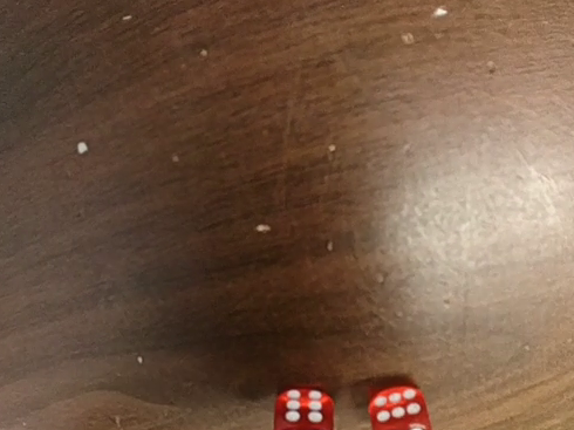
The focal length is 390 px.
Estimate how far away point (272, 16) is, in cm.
7.1
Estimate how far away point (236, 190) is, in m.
0.087
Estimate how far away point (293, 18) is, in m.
0.071
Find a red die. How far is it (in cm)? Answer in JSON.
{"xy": [302, 422], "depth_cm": 9.9}
